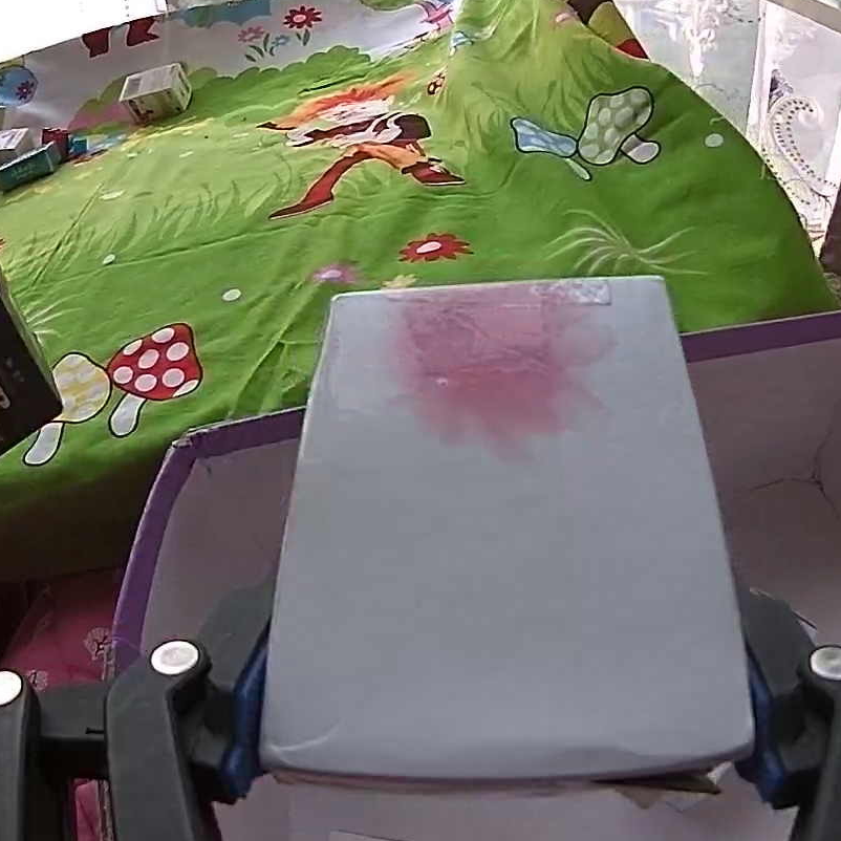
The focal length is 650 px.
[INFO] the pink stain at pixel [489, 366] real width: 31 mm
